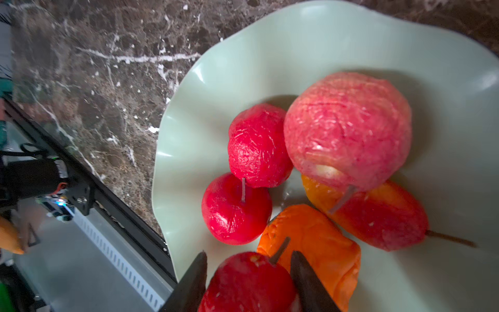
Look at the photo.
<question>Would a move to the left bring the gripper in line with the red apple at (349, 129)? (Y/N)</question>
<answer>N</answer>
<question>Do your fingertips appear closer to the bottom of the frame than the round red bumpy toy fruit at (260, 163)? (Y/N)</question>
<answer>Y</answer>
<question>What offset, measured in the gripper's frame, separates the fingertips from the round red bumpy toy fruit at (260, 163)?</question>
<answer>Right 0.8 centimetres; up 3.4 centimetres; forward 4.1 centimetres</answer>
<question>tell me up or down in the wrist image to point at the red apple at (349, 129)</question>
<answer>Up</answer>
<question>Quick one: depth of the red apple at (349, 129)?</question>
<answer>7.3 centimetres</answer>
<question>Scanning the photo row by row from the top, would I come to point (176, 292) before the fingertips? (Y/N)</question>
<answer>N</answer>
